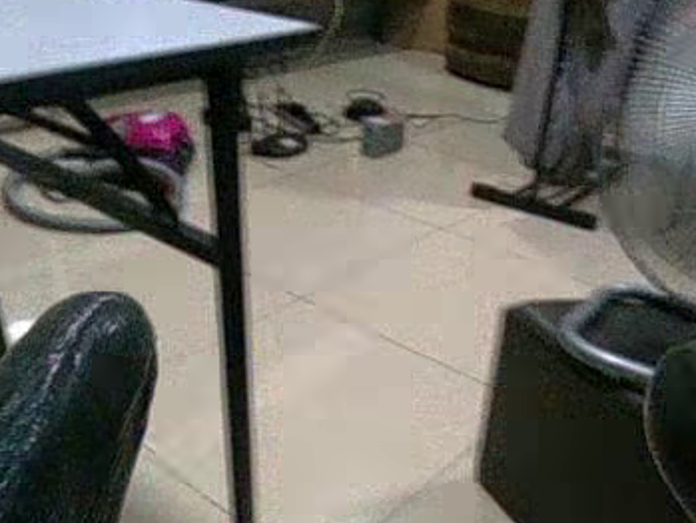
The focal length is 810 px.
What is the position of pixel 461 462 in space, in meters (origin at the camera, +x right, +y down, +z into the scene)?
(0.172, 0.304, 1.213)

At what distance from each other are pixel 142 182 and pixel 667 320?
0.670 m

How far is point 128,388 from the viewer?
3.49 inches

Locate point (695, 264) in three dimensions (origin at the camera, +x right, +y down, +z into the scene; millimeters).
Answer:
(386, 4, 905)

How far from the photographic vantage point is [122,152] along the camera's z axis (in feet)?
2.590

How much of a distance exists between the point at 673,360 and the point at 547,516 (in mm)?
1029

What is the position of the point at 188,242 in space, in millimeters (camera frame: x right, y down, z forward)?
(-163, -19, 836)

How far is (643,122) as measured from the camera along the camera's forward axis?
89.4 cm

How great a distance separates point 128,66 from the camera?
0.615 m

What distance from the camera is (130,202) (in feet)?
2.875

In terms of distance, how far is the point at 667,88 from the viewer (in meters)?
0.876

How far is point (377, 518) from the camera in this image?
109.8 centimetres

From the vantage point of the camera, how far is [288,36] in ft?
2.382

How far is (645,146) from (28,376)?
902mm

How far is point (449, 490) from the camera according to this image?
1.155m

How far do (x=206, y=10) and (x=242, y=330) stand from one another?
1.046 feet

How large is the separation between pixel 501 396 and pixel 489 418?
4.9cm
